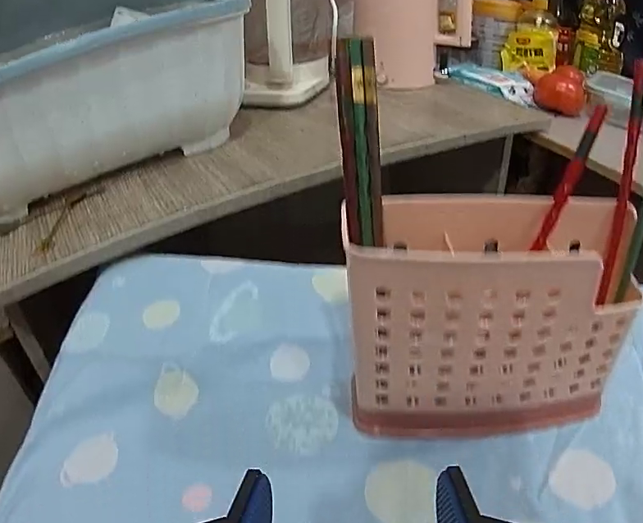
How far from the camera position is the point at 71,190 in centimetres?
55.2

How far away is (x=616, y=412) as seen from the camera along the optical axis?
1.049 feet

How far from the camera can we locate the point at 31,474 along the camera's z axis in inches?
11.74

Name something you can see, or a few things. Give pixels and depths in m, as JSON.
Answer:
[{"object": "pink perforated utensil basket", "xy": [483, 341], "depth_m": 0.276}, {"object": "blue dotted cloth", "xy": [186, 407], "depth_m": 0.347}, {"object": "blue-grey dish drainer", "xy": [79, 87], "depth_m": 0.457}]

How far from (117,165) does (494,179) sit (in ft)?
1.924

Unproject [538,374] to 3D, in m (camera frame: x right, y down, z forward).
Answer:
(0.136, 0.068, 0.291)

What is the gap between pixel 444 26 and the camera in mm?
779

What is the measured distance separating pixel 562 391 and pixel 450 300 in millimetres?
119

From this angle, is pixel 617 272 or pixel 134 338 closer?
pixel 617 272

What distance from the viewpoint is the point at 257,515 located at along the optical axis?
0.323 feet

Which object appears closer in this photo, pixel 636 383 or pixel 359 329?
pixel 359 329

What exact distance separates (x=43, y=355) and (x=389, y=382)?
416mm

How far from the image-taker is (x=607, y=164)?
2.129 feet

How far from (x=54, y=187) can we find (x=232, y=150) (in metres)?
0.217

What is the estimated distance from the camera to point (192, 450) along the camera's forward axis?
0.319m

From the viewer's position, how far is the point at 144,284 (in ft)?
1.471

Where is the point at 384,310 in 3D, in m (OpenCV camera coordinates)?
(0.034, 0.026, 0.273)

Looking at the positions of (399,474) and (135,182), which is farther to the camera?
(135,182)
